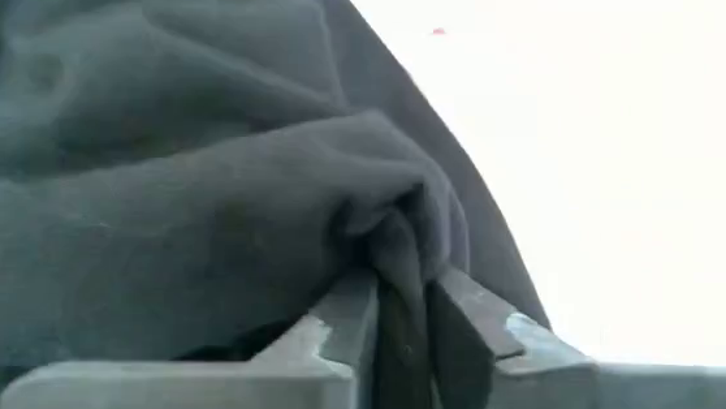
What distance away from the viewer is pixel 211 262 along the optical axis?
0.10 metres

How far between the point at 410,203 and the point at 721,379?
60 millimetres

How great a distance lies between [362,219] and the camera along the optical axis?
0.09m

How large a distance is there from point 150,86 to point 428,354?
98mm

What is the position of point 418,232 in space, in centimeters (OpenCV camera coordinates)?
(1.2, 0.6, 8.9)

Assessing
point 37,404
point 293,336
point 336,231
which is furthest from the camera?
point 336,231

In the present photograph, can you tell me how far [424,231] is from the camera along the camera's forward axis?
0.290 feet

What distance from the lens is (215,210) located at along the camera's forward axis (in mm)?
93

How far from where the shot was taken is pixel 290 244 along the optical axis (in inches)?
3.67

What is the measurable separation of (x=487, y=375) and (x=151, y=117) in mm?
103

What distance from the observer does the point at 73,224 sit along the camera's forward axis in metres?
0.10

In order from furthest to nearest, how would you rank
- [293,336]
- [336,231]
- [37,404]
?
[336,231], [293,336], [37,404]

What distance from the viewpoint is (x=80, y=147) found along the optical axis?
110 mm

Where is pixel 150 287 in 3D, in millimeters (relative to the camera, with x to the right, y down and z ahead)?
(-49, 19, 96)

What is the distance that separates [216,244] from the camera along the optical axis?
9.5cm

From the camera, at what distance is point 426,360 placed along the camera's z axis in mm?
84

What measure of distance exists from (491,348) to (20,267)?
4.17 inches

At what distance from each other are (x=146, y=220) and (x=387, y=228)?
54 millimetres

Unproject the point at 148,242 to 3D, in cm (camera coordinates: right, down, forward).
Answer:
(-4.9, 0.9, 9.4)

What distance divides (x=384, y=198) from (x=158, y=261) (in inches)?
2.12

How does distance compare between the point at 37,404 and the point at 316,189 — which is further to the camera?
the point at 316,189

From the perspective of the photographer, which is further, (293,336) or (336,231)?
(336,231)

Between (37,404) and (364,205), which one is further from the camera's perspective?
(364,205)
